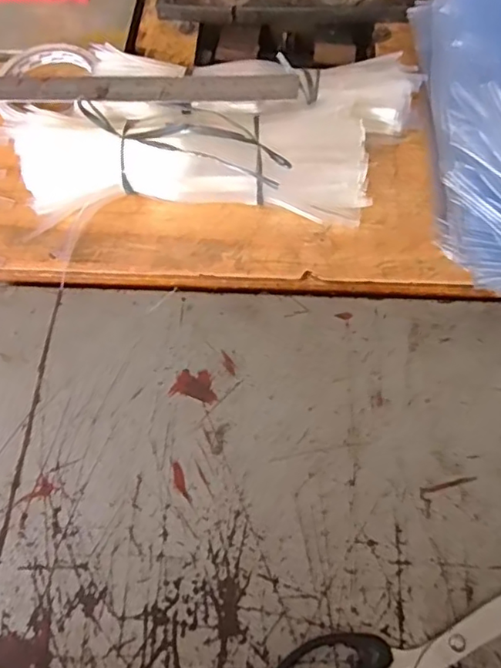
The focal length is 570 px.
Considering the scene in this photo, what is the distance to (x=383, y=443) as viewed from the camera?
1.236 ft

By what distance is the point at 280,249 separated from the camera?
0.428 m

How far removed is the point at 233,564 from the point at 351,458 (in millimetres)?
97

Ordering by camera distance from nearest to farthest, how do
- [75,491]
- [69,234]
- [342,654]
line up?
[342,654] < [75,491] < [69,234]

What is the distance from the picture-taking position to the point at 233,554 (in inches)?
13.93

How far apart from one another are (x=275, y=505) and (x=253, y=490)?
0.65 inches

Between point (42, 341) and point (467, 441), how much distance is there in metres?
0.300

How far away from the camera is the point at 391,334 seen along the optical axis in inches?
16.06

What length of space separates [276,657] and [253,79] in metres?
0.384

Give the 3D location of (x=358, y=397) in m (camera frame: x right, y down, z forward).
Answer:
(0.074, 0.042, 0.390)

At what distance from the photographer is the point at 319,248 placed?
0.425m

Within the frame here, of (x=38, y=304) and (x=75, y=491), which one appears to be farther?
(x=38, y=304)

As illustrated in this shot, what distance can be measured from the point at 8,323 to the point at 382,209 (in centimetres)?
29.4

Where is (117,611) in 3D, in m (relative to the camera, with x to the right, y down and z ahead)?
(-0.076, 0.158, 0.344)

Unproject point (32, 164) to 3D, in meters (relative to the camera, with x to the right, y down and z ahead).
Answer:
(-0.161, -0.126, 0.424)

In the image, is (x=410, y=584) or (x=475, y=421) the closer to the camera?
(x=410, y=584)

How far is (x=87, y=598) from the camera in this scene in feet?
1.140

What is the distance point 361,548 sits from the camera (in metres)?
0.351

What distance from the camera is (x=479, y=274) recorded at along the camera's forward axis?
0.369 meters

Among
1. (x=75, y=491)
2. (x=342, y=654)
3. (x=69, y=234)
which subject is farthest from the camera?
(x=69, y=234)

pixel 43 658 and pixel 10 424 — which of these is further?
pixel 10 424

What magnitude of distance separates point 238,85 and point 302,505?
0.306 metres

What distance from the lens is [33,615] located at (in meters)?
0.345
